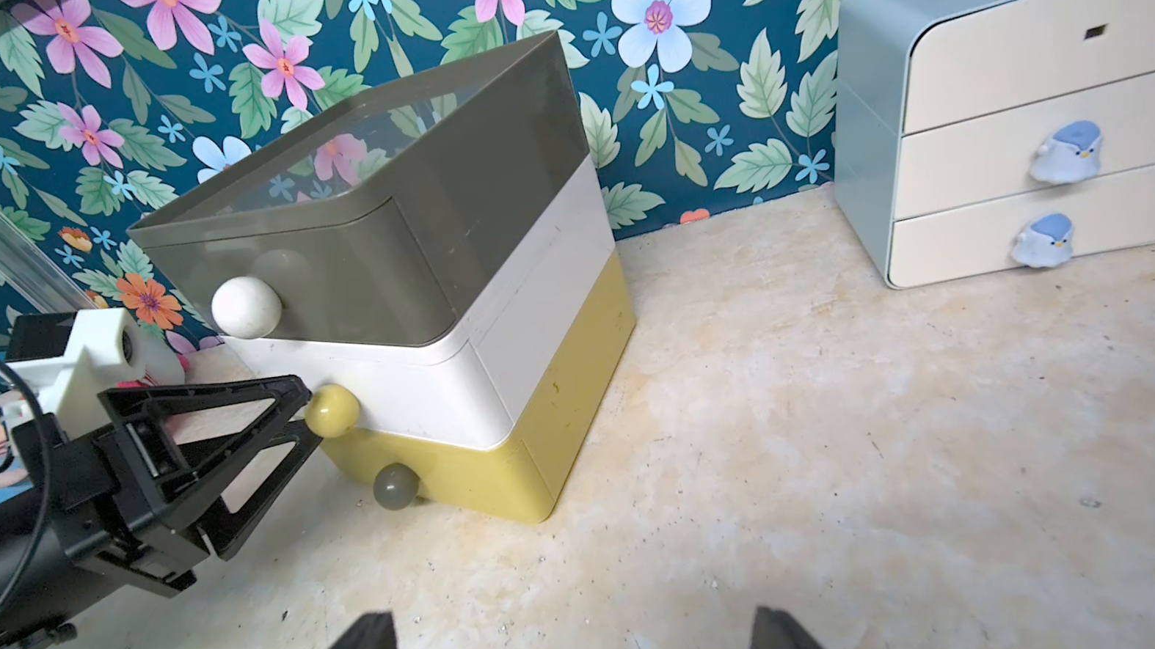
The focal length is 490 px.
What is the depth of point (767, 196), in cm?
54.0
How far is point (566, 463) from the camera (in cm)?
32.7
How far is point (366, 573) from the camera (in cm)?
33.2
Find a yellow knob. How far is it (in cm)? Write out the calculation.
Location: (333, 410)
Opposite edges: (320, 435), (345, 388)
Size in pixels = √((345 - 320)² + (435 - 388)²) = 53 px
Actual size ≈ 2.9 cm
Depth = focal length · actual size / size in pixels = 490 · 2.9 / 53 = 26.8 cm
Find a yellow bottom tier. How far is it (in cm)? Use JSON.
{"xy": [509, 480], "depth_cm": 28.5}
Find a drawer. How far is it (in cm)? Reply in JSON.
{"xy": [955, 153], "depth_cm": 30.2}
